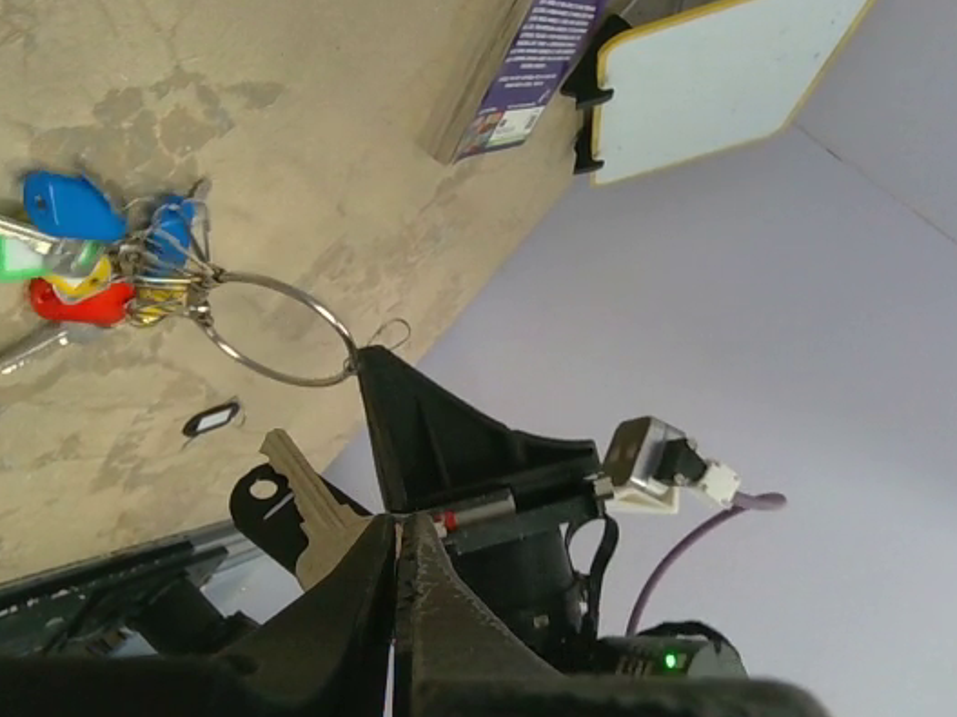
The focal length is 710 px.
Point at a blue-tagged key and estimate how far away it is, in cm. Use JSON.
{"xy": [64, 207], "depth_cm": 25.1}
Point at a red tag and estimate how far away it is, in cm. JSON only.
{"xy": [106, 309], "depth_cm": 31.2}
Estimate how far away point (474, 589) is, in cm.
32.1
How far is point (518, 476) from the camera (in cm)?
32.9
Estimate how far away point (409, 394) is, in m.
0.335
